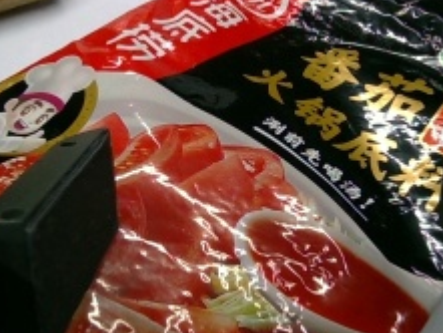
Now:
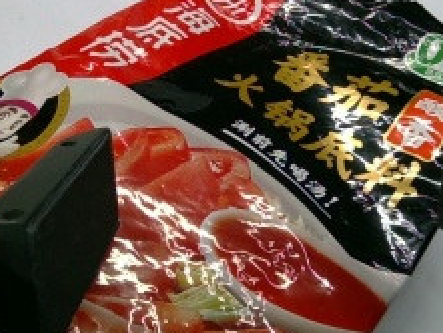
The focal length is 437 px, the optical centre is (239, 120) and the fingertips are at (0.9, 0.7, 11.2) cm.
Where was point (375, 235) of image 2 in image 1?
[414, 240]
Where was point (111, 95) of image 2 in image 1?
[140, 89]
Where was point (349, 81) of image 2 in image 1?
[382, 78]
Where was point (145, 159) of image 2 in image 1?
[176, 157]
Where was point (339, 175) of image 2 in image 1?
[374, 176]
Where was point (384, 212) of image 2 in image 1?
[422, 216]
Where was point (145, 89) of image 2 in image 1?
[173, 83]
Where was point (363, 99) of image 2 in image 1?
[397, 97]
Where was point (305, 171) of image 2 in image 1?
[339, 171]
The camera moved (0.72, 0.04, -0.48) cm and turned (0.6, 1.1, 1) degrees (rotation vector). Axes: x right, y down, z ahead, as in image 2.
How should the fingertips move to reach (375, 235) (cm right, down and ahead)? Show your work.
Same point in image 1: (414, 240)
Lens distortion: small
With the camera's turn undone = (414, 240) rotated by (-0.6, -1.1, -1) degrees = (407, 241)
Parallax in x = 407 - 375 = 32 px
Pixels from centre = 407 - 239 = 168 px
Depth = (focal length · move right - pixels from centre · move ahead) / parallax = (437 · 0.72 - 168 · (-0.48)) / 32 = (314.64 - (-80.64)) / 32 = 395.28 / 32 = 12.4 cm
Right of the camera = (x - centre x) · depth / focal length = (375 - 239) · 12.4 / 437 = 3.9 cm
Down from the camera = (y - centre y) · depth / focal length = (235 - 120) · 12.4 / 437 = 3.3 cm
From the fingertips = (right, down, depth) - fingertips = (3.9, 3.3, 12.4) - (0.9, 0.7, 11.2) = (3.0, 2.6, 1.2) cm
Between the fingers? no
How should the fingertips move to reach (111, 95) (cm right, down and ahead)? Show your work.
Same point in image 1: (140, 89)
Lens distortion: small
With the camera's turn undone = (140, 89) rotated by (-0.6, -1.1, -1) degrees = (131, 95)
Parallax in x = 131 - 111 = 20 px
Pixels from centre = 131 - 239 = -108 px
Depth = (focal length · move right - pixels from centre · move ahead) / parallax = (437 · 0.72 - (-108) · (-0.48)) / 20 = (314.64 - 51.84) / 20 = 262.8 / 20 = 13.1 cm
Right of the camera = (x - centre x) · depth / focal length = (111 - 239) · 13.1 / 437 = -3.8 cm
Down from the camera = (y - centre y) · depth / focal length = (95 - 120) · 13.1 / 437 = -0.7 cm
From the fingertips = (right, down, depth) - fingertips = (-3.8, -0.7, 13.1) - (0.9, 0.7, 11.2) = (-4.7, -1.4, 1.9) cm
Between the fingers? no
